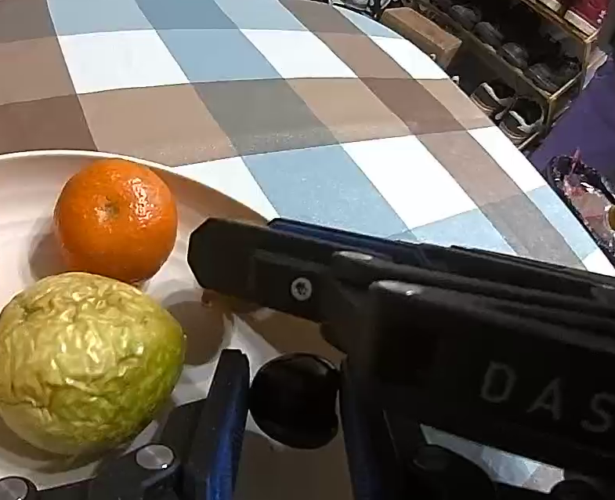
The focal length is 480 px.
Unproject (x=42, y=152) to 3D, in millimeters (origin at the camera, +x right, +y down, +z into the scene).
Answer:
(-92, -34, 148)

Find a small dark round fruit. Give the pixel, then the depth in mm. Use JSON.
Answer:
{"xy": [295, 404], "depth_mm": 116}

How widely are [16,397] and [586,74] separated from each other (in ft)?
5.258

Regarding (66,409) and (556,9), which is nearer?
(66,409)

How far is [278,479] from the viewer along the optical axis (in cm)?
13.5

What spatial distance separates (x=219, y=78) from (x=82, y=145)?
101mm

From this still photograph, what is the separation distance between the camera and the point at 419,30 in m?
1.353

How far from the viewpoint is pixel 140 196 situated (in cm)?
14.1

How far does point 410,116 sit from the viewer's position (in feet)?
1.045

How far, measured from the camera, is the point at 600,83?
1.109 metres

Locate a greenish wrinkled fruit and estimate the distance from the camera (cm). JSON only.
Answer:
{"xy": [84, 361], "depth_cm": 9.3}

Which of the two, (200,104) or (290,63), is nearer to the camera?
(200,104)

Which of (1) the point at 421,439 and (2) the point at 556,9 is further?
(2) the point at 556,9

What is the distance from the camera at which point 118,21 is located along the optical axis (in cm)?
27.2

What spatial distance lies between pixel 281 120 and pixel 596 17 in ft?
4.378

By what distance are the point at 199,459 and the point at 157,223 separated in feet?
0.278

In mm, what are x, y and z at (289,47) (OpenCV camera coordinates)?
(-12, -144, 323)

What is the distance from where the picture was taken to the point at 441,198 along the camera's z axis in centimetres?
26.8

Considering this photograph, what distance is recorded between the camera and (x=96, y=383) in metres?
0.093
